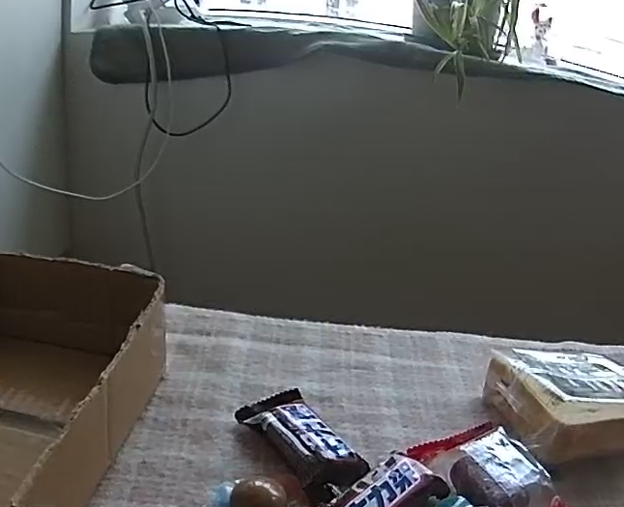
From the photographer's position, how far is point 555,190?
0.82 metres

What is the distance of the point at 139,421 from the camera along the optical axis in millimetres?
316

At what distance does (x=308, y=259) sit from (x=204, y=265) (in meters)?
0.15

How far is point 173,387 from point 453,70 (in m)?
0.57

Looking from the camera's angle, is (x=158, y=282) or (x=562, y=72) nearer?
(x=158, y=282)

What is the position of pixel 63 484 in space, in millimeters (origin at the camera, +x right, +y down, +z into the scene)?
(-102, 92, 214)

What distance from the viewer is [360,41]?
2.456ft

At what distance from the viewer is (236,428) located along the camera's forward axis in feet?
1.05

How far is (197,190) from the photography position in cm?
80.5

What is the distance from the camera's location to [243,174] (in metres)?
0.80

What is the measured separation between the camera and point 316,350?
1.329 ft

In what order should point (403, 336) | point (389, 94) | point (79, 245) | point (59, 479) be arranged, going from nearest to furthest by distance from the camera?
1. point (59, 479)
2. point (403, 336)
3. point (389, 94)
4. point (79, 245)

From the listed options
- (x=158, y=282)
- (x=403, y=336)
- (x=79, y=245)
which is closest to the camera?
(x=158, y=282)

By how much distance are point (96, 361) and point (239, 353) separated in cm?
9.5

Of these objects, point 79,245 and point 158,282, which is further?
point 79,245

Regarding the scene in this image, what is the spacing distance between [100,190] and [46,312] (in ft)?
1.54

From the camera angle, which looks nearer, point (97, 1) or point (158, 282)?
point (158, 282)

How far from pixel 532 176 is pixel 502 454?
61.7 cm

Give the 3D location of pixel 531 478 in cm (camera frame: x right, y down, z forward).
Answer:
(10.9, 10.5, 26.1)

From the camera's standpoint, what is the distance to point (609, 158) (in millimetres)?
806

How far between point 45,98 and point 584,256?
0.80m

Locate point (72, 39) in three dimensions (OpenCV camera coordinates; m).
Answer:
(-0.312, -0.302, 0.726)

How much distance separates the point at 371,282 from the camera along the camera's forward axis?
858mm
